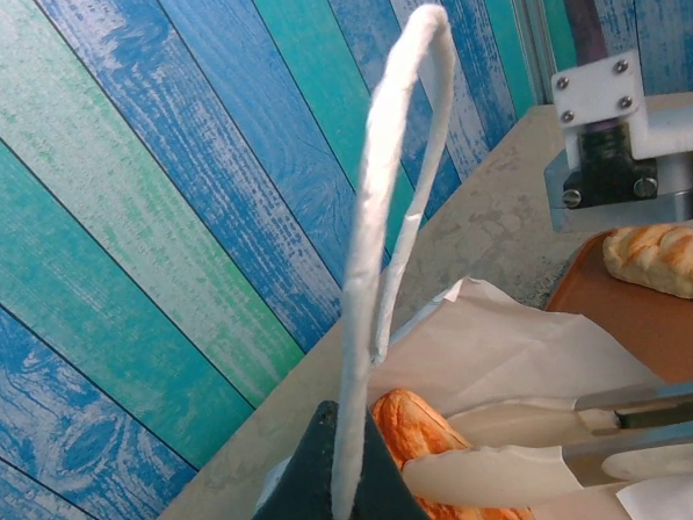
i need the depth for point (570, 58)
About 0.785 metres.

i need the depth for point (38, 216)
About 0.398 metres.

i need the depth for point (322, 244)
About 0.596 metres.

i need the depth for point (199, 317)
About 0.506 metres.

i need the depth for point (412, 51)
About 0.060 metres.

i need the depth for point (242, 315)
About 0.539 metres.

